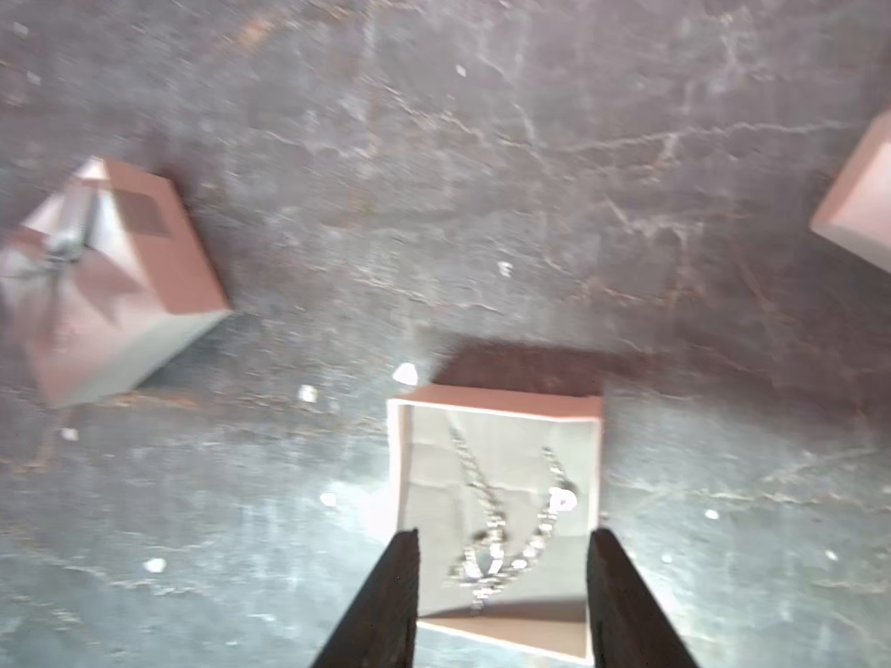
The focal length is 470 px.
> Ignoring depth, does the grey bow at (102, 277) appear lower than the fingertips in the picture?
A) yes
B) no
B
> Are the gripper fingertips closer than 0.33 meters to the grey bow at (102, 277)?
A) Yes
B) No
A
